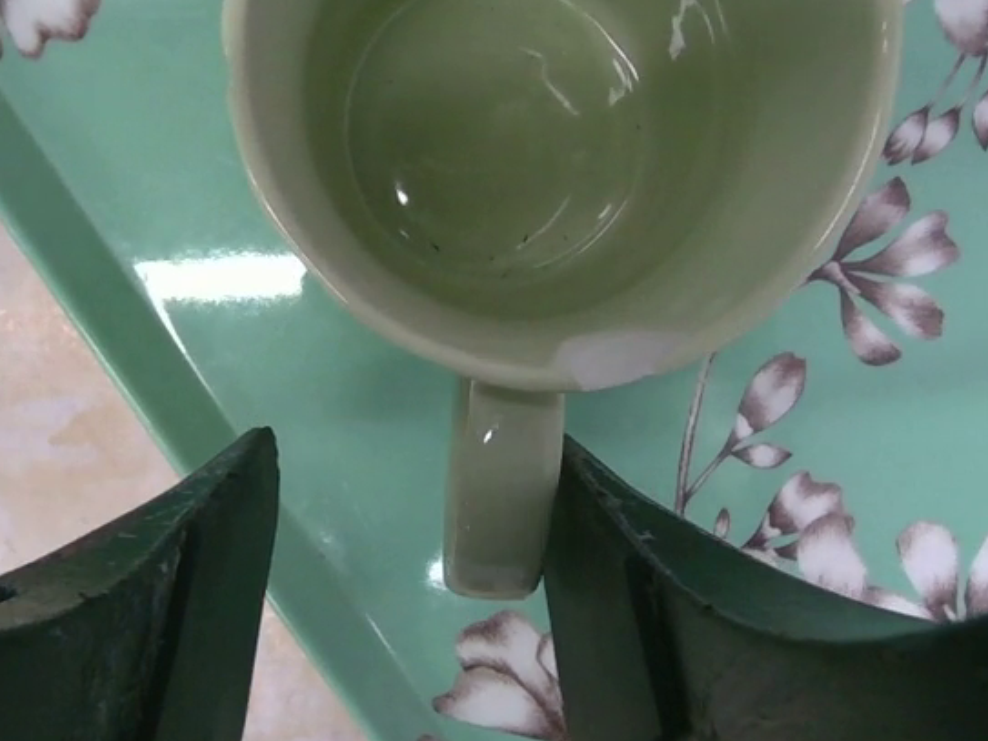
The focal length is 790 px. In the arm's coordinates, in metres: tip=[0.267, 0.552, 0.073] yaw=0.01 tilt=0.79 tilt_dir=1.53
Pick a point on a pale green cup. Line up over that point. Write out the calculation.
Pale green cup: at (568, 77)
Spot straight below the gripper: (398, 402)
Gap right in the image ≈ 0.034 m
Gap up in the image ≈ 0.073 m
Image right, in the arm's axes = (cos(yaw), sin(yaw)) = (cos(0.01), sin(0.01)) = (1.000, 0.010)
Image up, in the arm's axes = (-sin(yaw), cos(yaw)) = (-0.010, 1.000)
Move = gap right × image right + gap up × image up = 0.034 × (1.000, 0.010) + 0.073 × (-0.010, 1.000) = (0.033, 0.073) m
Target = tip + move = (0.267, 0.552) + (0.033, 0.073) = (0.300, 0.625) m
Distance to move = √(0.033² + 0.073²) = 0.080 m
Lined up already (within 0.02 m)? 0.080 ≥ 0.02, so no
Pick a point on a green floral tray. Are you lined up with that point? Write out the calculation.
Green floral tray: at (948, 405)
Spot straight below the gripper: (398, 402)
Gap right in the image ≈ 0.139 m
Gap up in the image ≈ 0.000 m
Image right, in the arm's axes = (cos(yaw), sin(yaw)) = (cos(0.01), sin(0.01)) = (1.000, 0.010)
Image up, in the arm's axes = (-sin(yaw), cos(yaw)) = (-0.010, 1.000)
Move = gap right × image right + gap up × image up = 0.139 × (1.000, 0.010) + 0.000 × (-0.010, 1.000) = (0.139, 0.001) m
Target = tip + move = (0.267, 0.552) + (0.139, 0.001) = (0.406, 0.553) m
Distance to move = √(0.139² + 0.001²) = 0.139 m
Lined up (within 0.02 m)? 0.139 ≥ 0.02, so no
